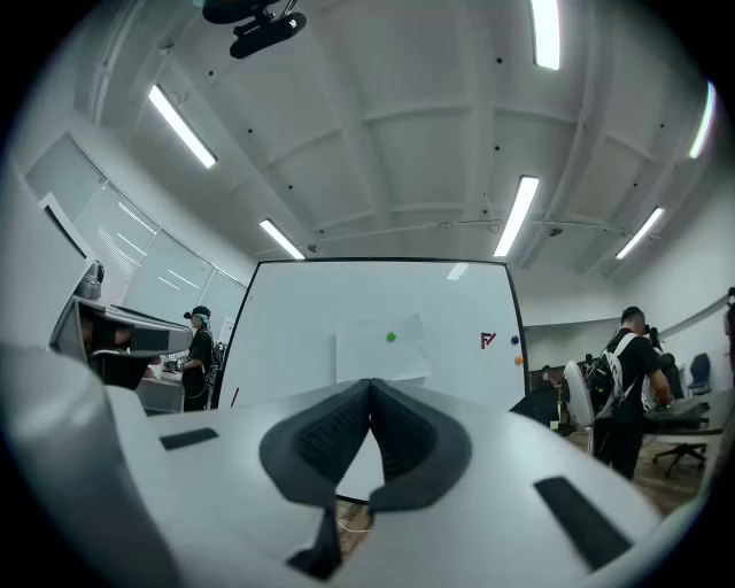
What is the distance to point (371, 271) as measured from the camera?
2.390ft

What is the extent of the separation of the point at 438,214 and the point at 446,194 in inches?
16.70

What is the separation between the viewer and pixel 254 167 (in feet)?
6.86

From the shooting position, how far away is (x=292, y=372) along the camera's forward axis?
585 mm

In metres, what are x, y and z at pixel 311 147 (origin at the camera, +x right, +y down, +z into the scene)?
(-0.847, -2.122, 2.035)

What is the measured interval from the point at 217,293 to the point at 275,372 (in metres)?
3.36

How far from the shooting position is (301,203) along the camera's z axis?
3026 mm

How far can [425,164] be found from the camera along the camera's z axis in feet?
6.98

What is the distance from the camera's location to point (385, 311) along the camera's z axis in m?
0.64

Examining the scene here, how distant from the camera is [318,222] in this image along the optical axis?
347.2cm

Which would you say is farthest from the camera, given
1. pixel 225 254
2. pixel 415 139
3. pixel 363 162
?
pixel 225 254

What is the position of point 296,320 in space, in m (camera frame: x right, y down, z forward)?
(-0.300, 0.118, 0.679)

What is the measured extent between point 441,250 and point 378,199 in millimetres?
1808

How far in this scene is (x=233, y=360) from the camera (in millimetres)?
640

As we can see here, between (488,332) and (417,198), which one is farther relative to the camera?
(417,198)

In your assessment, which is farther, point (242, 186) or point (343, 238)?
point (343, 238)

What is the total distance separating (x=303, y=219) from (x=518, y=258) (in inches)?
189.18

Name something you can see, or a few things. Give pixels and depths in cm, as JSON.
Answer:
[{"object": "paper", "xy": [384, 348], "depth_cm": 57.6}]
